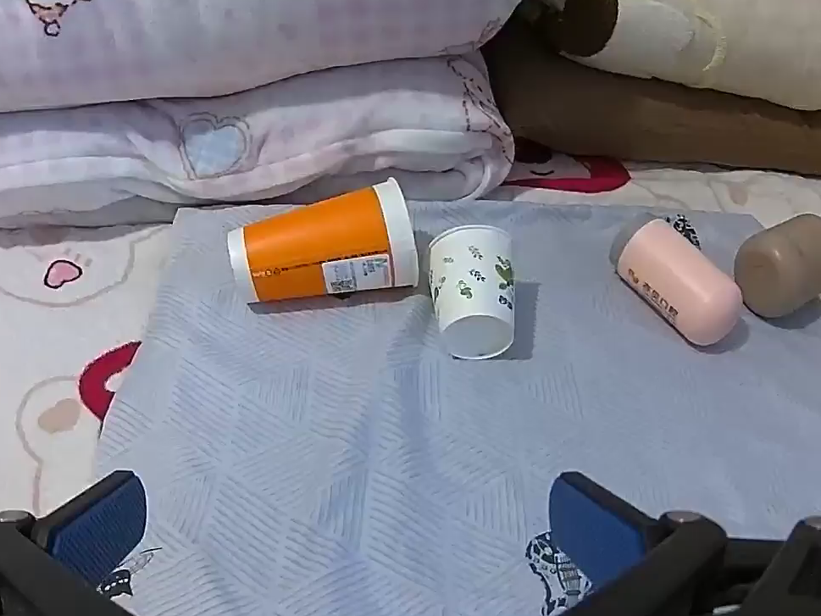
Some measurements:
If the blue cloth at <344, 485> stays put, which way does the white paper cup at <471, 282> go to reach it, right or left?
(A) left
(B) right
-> A
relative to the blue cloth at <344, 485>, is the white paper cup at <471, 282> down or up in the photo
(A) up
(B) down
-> A
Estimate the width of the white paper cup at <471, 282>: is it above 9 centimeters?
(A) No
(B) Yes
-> A
